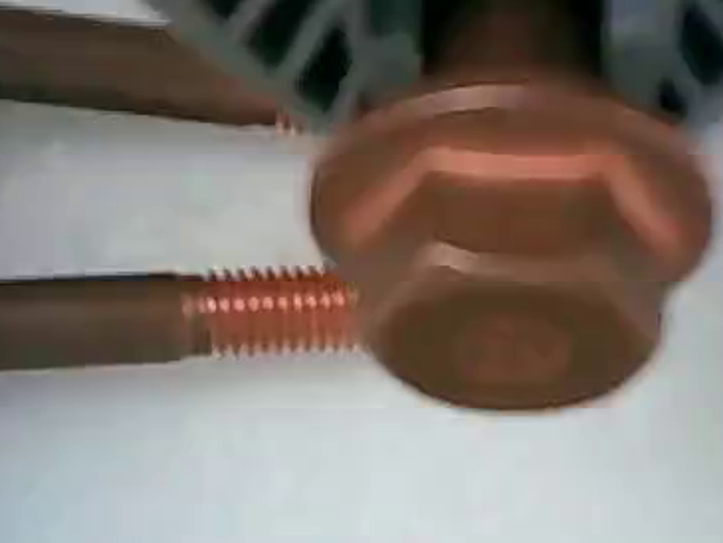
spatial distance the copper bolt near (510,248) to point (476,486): 15 cm
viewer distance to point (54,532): 21 cm
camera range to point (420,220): 7 cm
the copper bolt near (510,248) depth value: 7 cm
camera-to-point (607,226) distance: 7 cm
